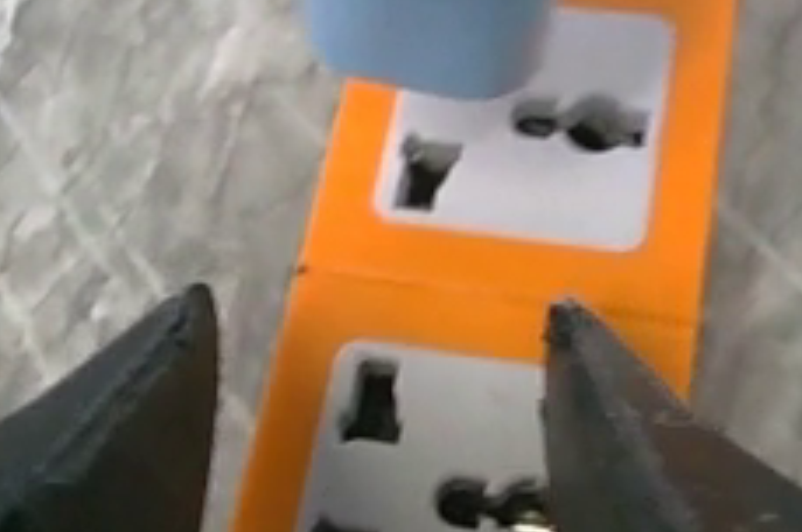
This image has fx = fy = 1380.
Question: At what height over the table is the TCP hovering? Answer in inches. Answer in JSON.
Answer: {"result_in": 1.7}

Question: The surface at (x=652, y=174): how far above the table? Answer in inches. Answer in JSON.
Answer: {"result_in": 1.2}

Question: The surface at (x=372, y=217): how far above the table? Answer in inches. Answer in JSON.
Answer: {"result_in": 1.2}

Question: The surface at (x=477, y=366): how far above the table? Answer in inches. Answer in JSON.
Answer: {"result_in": 1.2}

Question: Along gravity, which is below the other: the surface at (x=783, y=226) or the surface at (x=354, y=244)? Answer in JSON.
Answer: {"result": "surface at (x=783, y=226)"}

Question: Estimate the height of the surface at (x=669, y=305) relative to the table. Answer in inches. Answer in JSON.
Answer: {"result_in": 1.2}

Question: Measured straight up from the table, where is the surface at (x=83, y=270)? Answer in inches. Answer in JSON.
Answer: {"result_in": 0.0}

